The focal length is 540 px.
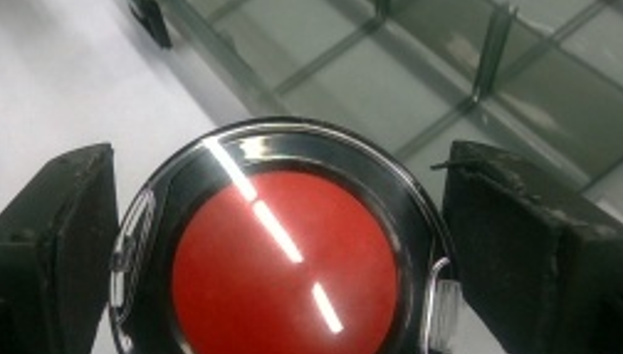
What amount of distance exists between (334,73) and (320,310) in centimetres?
13.0

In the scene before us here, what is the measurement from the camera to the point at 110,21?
0.229m

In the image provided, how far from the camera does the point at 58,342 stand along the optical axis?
0.065m

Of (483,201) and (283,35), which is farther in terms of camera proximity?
(283,35)

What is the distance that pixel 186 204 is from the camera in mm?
87

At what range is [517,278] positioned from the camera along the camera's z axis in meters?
0.081

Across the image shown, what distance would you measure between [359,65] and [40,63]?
0.137 metres

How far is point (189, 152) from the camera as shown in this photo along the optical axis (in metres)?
0.088

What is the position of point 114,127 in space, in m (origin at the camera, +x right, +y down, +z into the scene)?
(-0.077, -0.019, 0.202)

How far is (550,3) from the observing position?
0.203m

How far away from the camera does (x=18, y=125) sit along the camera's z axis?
209mm

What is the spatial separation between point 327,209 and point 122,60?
0.162 metres

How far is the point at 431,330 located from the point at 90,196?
0.186 feet

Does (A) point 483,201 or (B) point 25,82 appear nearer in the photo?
(A) point 483,201

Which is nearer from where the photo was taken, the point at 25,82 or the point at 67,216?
the point at 67,216

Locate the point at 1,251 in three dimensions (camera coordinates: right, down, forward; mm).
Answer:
(-38, 9, 61)

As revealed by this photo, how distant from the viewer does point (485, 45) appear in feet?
0.558
